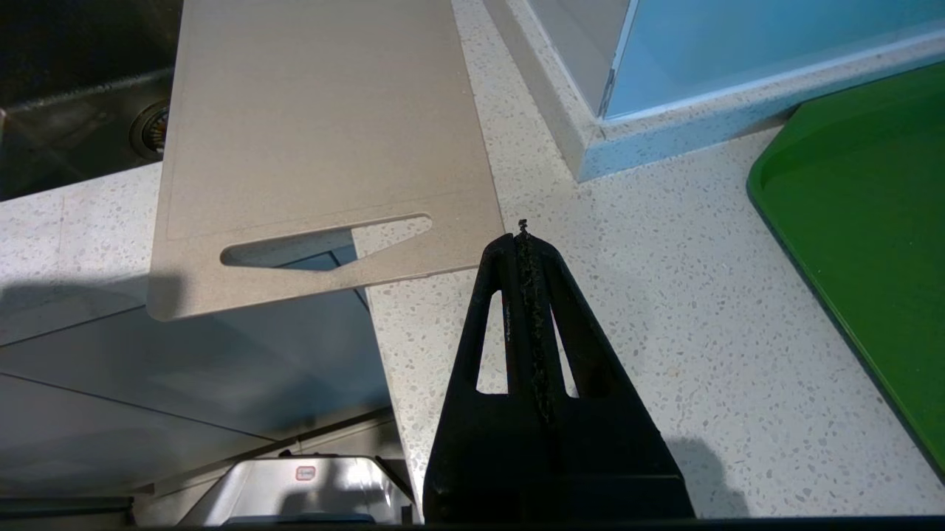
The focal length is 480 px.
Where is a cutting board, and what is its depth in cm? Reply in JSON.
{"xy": [309, 125], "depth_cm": 37.6}
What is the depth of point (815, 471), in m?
0.262
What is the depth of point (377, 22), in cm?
41.7
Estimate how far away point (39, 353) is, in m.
0.379
